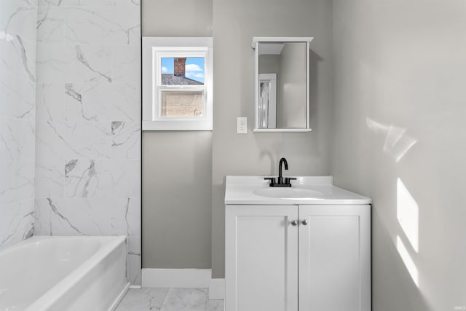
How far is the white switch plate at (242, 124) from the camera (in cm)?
208.6
